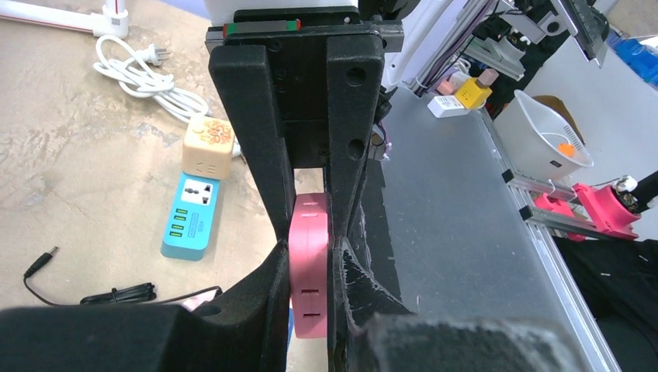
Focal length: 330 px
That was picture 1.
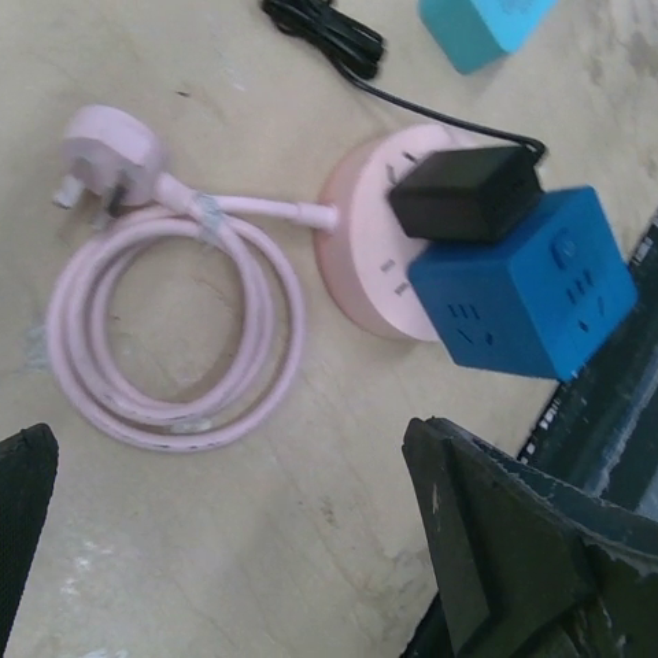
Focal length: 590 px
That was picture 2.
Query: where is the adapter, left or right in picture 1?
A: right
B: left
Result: B
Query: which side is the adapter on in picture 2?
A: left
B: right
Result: B
